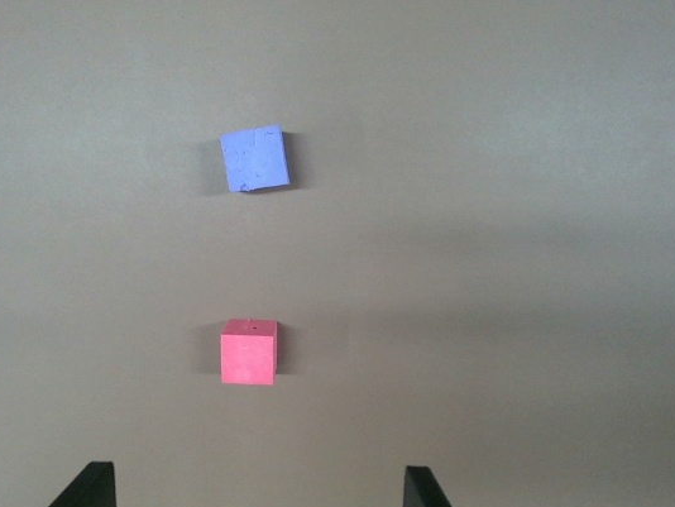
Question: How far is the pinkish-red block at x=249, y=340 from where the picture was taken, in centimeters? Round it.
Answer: About 55 cm from the camera.

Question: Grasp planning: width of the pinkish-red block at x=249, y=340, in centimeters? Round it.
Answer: Close to 6 cm.

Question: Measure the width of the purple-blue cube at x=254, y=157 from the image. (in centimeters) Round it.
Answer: Close to 6 cm.

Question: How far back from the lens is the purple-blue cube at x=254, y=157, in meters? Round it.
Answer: Around 0.50 m.

